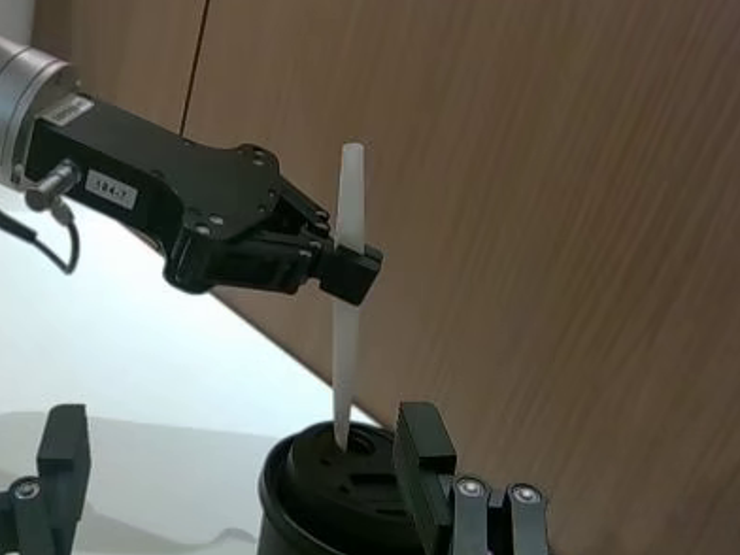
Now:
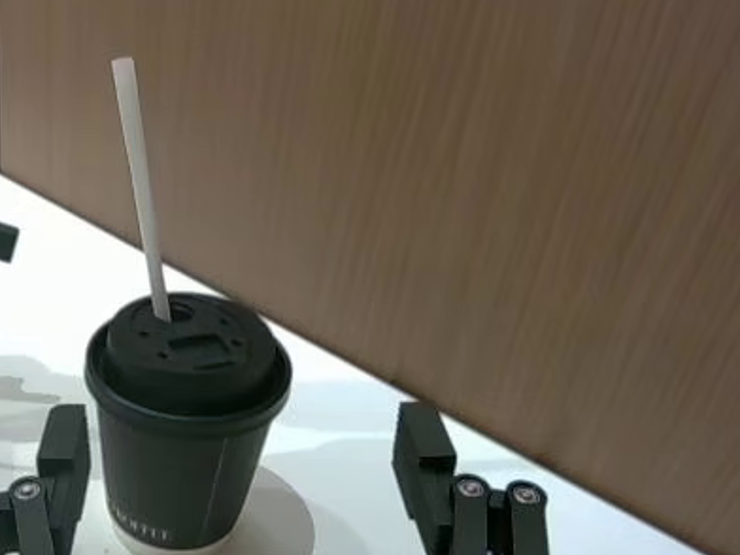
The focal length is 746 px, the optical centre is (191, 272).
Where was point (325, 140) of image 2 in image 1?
[529, 249]
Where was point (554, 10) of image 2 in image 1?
out of view
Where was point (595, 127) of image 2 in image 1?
out of view
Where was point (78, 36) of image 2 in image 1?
[274, 113]
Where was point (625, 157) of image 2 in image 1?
out of view
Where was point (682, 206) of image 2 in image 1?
out of view
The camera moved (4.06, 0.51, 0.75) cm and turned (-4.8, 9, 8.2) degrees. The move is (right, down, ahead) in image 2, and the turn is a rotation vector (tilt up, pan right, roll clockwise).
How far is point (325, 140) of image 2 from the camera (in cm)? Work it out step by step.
In image 1: (529, 249)
Lens distortion: small
With the camera's turn undone = (529, 249) rotated by (4.8, -9, -8.2) degrees = (388, 151)
Disparity in x = 388 - 325 = 63 px
Pixels from centre = 388 - 191 = 197 px
Depth = (focal length · move right - pixels from centre · move ahead) / disparity = (746 · 4.06 - 197 · 0.75) / 63 = (3028.76 - 147.75) / 63 = 2881.01 / 63 = 45.7 cm
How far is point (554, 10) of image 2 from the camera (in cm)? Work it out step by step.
In image 1: out of view, so can't triangulate
Depth by eye ≈ 33.8 cm
